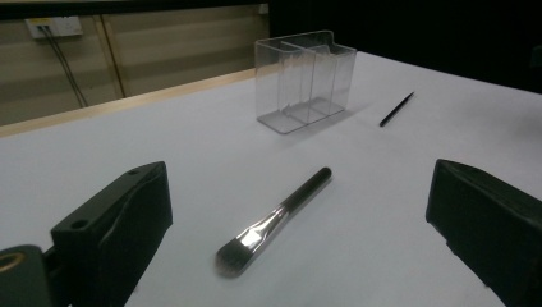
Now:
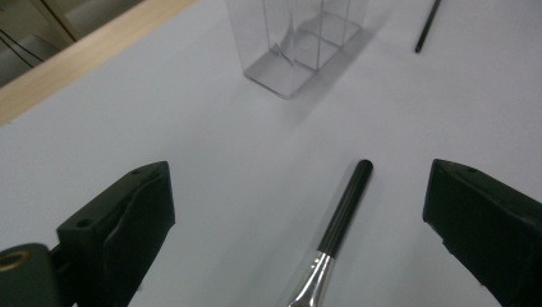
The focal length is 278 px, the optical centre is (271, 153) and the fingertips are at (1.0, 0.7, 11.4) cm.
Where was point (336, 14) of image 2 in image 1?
[328, 100]
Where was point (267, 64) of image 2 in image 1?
[274, 116]
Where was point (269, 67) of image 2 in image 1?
[275, 117]
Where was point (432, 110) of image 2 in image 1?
[385, 156]
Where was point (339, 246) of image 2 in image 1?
[295, 209]
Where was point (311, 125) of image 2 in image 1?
[295, 150]
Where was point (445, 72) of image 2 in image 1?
[399, 138]
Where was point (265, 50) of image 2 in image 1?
[274, 109]
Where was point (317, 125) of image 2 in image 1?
[300, 151]
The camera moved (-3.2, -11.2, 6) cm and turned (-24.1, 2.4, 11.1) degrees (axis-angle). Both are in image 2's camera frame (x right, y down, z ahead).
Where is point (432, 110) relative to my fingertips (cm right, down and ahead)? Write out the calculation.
Same point in image 1: (385, 156)
Lens distortion: small
Corrected for the turn = (385, 156) rotated by (24.1, -2.4, -11.1) degrees = (369, 10)
Shift in y = 10 - 110 = -100 px
Pixels from centre = 10 - 153 = -143 px
Depth = (focal length · move down - pixels from centre · move ahead) / shift = (278 · (-11.2) - (-143) · 6) / (-100) = (-3113.6 - (-858)) / (-100) = -2255.6 / (-100) = 22.6 cm
Right of the camera ≈ 13.3 cm
Down from the camera ≈ -3.5 cm
Offset = (right, down, depth) - fingertips = (13.3, -3.5, 22.6) - (1.0, 0.7, 11.4) = (12.3, -4.2, 11.2) cm
Between the fingers? no
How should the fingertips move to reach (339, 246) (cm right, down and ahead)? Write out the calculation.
Same point in image 1: (295, 209)
Lens distortion: small
Corrected for the turn = (295, 209) rotated by (24.1, -2.4, -11.1) degrees = (282, 86)
Shift in y = 86 - 246 = -160 px
Pixels from centre = 86 - 153 = -67 px
Depth = (focal length · move down - pixels from centre · move ahead) / shift = (278 · (-11.2) - (-67) · 6) / (-160) = (-3113.6 - (-402)) / (-160) = -2711.6 / (-160) = 16.9 cm
Right of the camera = (x - centre x) · depth / focal length = (339 - 271) · 16.9 / 278 = 4.1 cm
Down from the camera = (y - centre y) · depth / focal length = (246 - 153) · 16.9 / 278 = 5.7 cm
Offset = (right, down, depth) - fingertips = (4.1, 5.7, 16.9) - (1.0, 0.7, 11.4) = (3.1, 5.0, 5.5) cm
Between the fingers? no
